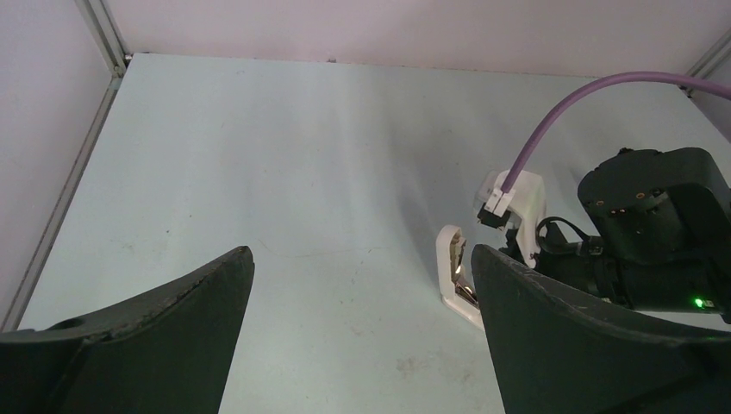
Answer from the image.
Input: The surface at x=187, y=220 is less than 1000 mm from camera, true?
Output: yes
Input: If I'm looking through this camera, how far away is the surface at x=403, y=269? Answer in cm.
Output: Close to 46.2 cm.
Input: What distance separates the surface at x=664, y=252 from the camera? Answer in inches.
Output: Roughly 9.3 in from the viewpoint.
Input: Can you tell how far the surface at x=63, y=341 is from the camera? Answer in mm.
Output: Somewhere near 56 mm.
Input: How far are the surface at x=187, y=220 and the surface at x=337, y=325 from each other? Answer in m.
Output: That's roughly 0.229 m.
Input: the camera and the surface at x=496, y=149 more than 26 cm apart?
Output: yes
